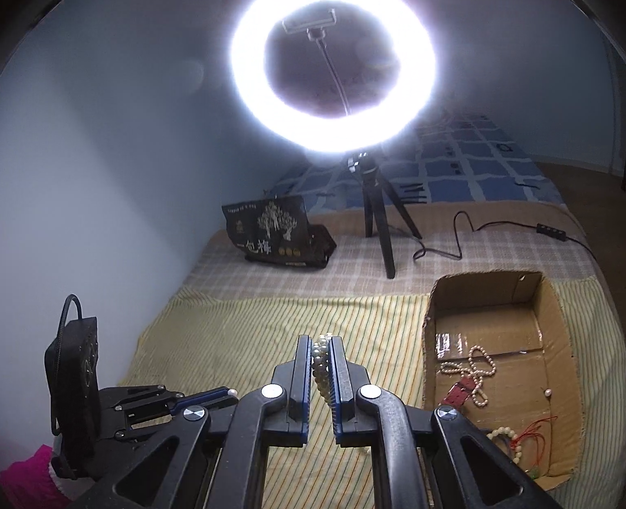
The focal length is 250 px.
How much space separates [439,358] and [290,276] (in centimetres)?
31.9

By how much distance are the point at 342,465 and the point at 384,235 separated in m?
0.339

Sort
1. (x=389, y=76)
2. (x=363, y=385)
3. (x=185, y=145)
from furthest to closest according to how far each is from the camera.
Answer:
(x=185, y=145) → (x=389, y=76) → (x=363, y=385)

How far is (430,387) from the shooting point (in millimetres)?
220

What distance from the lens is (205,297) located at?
21.29 inches

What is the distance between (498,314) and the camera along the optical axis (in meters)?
0.266

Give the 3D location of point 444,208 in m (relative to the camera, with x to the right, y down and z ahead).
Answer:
(0.285, -0.105, 0.492)

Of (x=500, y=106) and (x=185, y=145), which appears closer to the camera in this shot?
(x=185, y=145)

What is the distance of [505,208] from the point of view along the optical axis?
42.1 cm

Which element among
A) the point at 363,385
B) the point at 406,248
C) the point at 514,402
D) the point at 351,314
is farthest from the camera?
the point at 406,248

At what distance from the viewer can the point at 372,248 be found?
1.566ft

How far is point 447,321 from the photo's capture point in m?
0.295

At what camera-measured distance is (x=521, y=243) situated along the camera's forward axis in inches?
13.40

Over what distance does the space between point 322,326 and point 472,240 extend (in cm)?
31.0

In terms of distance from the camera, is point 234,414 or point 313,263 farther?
point 313,263

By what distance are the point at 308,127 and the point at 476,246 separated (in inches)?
13.44

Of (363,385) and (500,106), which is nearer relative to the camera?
(363,385)

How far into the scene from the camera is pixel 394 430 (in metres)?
0.056

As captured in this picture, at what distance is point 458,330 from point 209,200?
751 millimetres

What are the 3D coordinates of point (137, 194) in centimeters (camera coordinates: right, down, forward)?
(-45.2, -16.5, 52.3)

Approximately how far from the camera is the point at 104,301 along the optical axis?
0.433m

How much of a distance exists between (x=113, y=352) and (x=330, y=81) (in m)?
0.704

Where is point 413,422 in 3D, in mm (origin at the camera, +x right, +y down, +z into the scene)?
(32, 53, 62)
